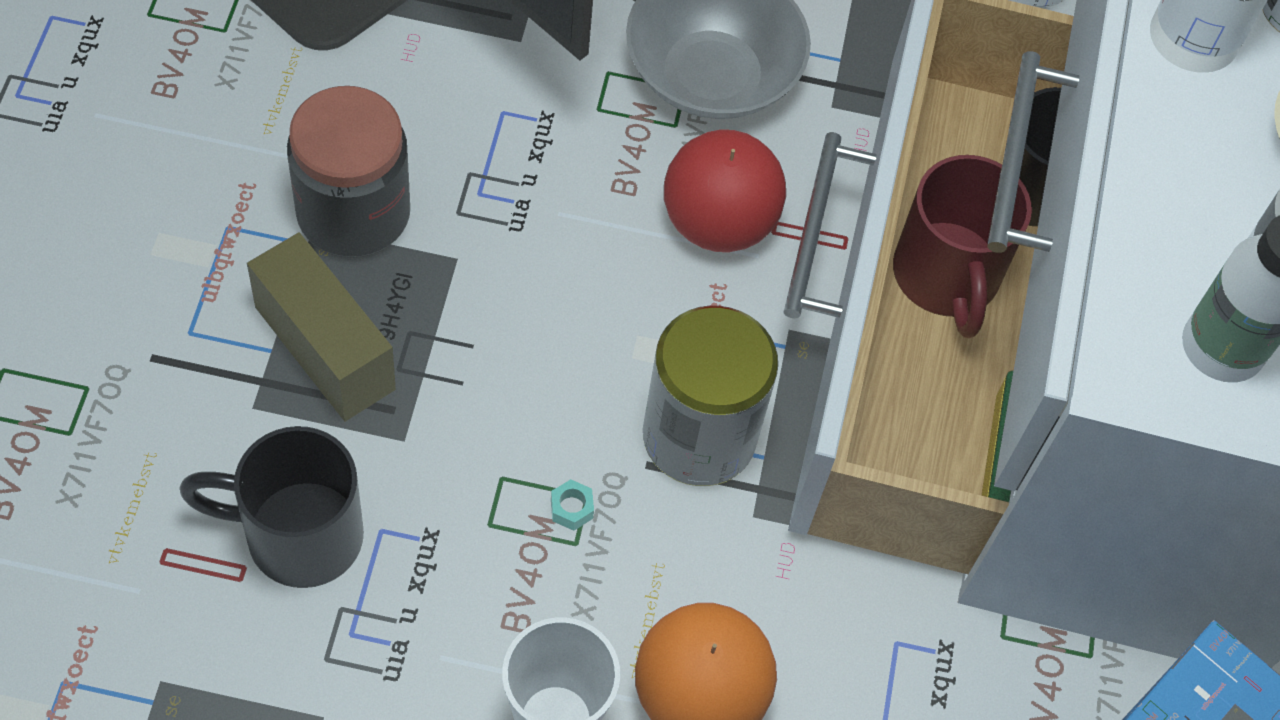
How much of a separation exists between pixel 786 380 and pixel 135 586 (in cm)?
43.3

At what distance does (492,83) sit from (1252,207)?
554 millimetres

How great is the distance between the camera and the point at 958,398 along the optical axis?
129.0cm

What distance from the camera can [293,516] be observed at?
122.5 cm

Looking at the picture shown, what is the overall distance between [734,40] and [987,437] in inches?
13.89

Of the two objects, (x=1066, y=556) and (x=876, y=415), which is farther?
(x=876, y=415)

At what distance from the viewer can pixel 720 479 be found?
1251 mm

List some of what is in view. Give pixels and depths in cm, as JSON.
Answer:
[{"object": "bowl", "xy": [719, 52], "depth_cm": 141.9}, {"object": "mug", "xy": [291, 499], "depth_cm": 123.1}]

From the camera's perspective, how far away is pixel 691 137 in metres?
1.39

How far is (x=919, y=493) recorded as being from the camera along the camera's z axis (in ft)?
3.79

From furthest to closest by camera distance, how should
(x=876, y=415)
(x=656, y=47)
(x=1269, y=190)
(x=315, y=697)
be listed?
(x=656, y=47), (x=876, y=415), (x=315, y=697), (x=1269, y=190)

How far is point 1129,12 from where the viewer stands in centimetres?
113.7

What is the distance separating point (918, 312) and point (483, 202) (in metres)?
0.30

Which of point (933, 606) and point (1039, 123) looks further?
point (1039, 123)

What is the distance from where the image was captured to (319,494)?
123.4cm

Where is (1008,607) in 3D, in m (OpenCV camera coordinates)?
(0.228, 0.153, 1.223)

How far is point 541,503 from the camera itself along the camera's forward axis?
1.25m

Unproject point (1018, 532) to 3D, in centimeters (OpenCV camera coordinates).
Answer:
(21.6, 9.9, 113.2)
